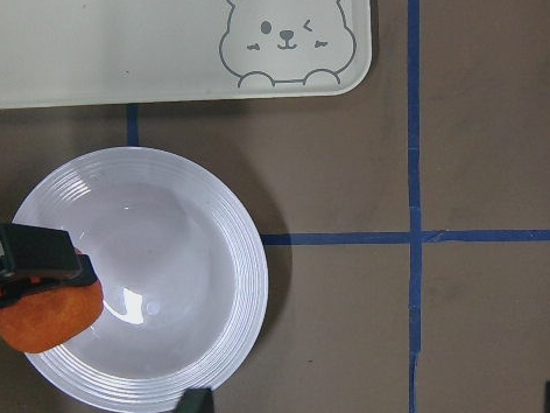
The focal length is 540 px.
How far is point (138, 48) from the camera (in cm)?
45.7
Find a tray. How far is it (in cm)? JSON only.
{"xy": [96, 11], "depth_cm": 45.5}
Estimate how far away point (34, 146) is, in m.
0.467
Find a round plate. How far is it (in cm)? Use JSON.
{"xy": [171, 242], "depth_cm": 46.3}
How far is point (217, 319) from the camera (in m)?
0.458
